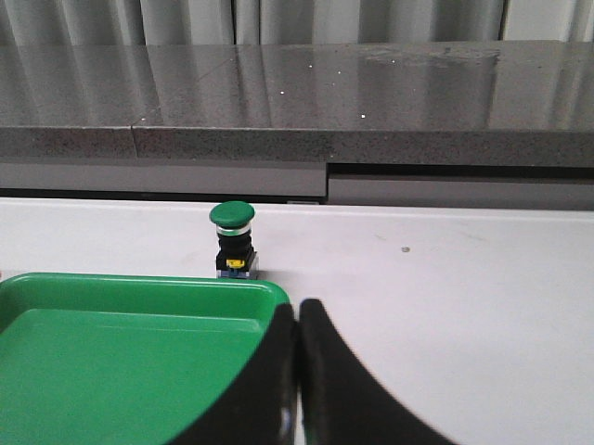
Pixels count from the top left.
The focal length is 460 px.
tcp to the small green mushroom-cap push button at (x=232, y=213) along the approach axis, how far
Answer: Depth-wise, along the approach, the small green mushroom-cap push button at (x=232, y=213) lies in front of the fingers by 259 millimetres.
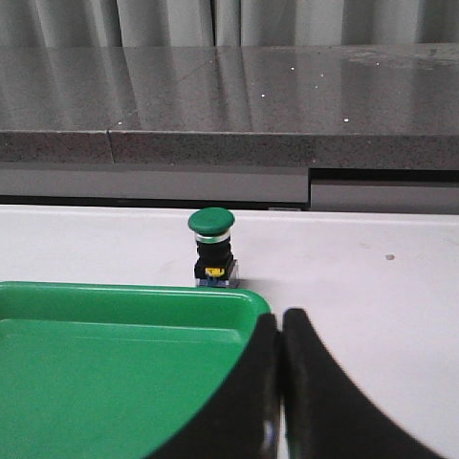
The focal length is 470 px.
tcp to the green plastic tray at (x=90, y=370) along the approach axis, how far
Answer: Depth-wise, along the approach, the green plastic tray at (x=90, y=370) lies in front of the fingers by 184 millimetres.
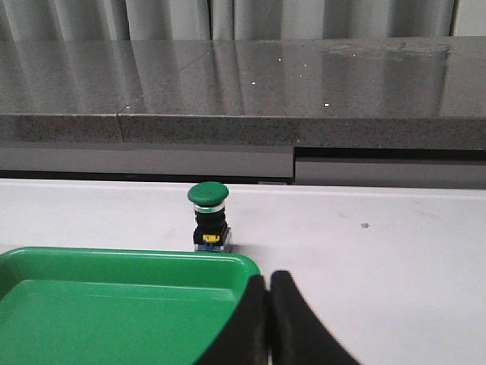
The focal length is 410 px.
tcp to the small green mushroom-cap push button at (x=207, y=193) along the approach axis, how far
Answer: Depth-wise, along the approach, the small green mushroom-cap push button at (x=207, y=193) lies in front of the fingers by 260 millimetres.
